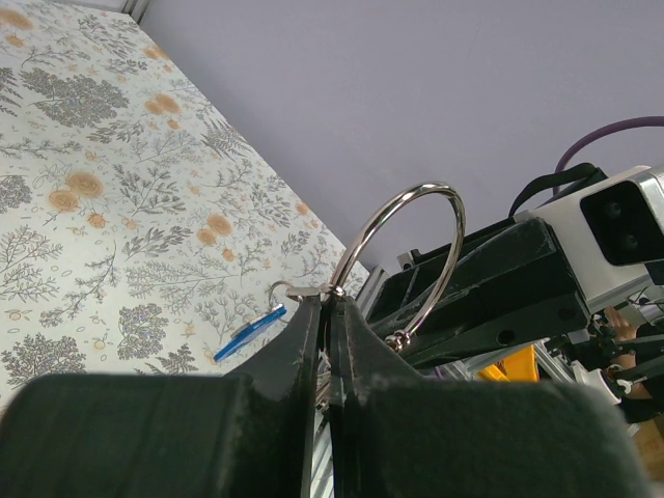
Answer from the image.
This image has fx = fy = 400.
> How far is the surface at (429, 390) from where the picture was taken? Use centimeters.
3.3 centimeters.
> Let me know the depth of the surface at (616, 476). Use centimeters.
2.9 centimeters.
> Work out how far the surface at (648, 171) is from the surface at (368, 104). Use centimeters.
61.9 centimeters.
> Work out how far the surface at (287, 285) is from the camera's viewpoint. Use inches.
24.7 inches.
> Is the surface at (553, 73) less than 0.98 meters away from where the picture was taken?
Yes.
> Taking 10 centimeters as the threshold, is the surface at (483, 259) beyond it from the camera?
Yes.
